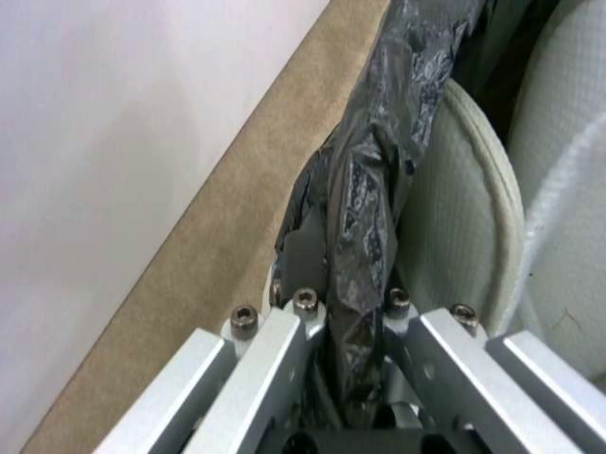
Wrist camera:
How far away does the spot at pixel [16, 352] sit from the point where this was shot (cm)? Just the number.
34.0

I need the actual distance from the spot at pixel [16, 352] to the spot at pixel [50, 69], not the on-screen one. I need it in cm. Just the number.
24.4

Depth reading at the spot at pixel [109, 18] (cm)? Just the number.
28.5

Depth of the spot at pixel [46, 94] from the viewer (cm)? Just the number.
25.8

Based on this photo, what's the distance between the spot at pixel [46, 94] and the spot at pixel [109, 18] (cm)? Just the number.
7.6

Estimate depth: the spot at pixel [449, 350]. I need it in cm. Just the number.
7.9

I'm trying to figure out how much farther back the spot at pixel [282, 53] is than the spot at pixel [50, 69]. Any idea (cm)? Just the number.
45.6

